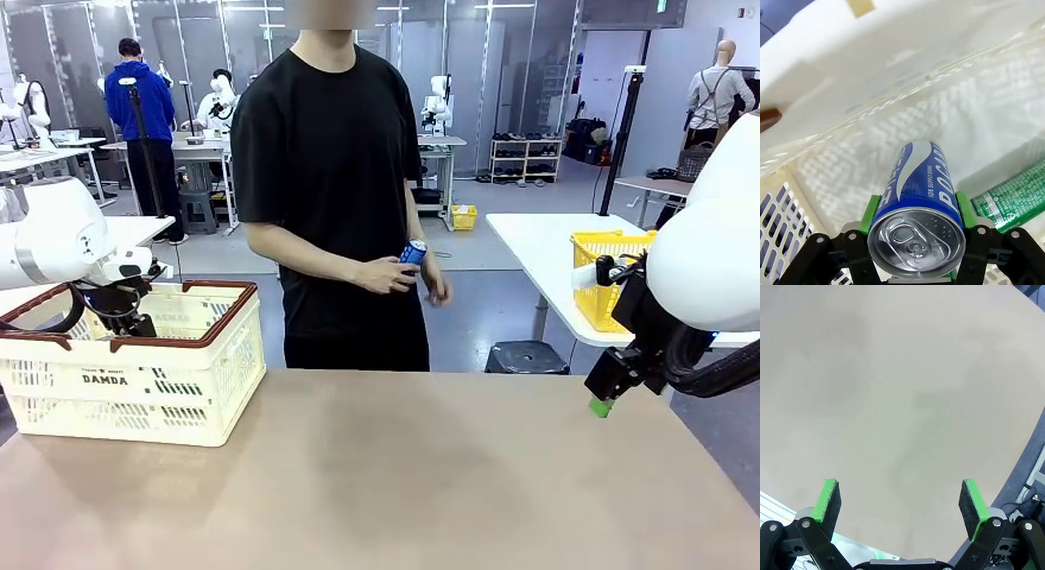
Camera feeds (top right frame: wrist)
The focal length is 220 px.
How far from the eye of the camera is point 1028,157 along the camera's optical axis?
21.7 cm

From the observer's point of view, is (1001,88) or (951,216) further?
(1001,88)

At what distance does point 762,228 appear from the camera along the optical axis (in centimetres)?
16.3

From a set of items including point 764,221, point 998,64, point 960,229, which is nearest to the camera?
point 960,229

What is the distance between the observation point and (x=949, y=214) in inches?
3.91

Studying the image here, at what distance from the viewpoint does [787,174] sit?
235mm

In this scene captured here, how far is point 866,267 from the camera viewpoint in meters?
0.08

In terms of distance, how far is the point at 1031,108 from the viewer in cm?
20.8

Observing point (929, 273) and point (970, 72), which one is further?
point (970, 72)

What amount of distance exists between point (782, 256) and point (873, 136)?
0.520 ft

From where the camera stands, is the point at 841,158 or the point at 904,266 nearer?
the point at 904,266

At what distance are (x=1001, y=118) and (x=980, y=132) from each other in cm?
2.9

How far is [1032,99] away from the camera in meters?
0.21

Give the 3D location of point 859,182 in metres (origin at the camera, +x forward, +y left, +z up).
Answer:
(0.238, 0.049, -0.044)

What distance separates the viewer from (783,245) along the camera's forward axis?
0.18m

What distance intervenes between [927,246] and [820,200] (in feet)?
0.61

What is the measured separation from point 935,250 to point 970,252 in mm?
23

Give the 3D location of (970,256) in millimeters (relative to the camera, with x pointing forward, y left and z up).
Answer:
(80, -29, -49)

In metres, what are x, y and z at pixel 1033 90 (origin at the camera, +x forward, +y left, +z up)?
(0.204, -0.145, 0.058)

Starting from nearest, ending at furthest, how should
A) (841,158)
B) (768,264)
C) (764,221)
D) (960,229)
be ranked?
(960,229) → (768,264) → (764,221) → (841,158)

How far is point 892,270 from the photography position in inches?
4.14

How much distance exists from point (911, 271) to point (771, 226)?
15.5 centimetres

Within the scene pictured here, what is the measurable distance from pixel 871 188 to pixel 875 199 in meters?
0.10
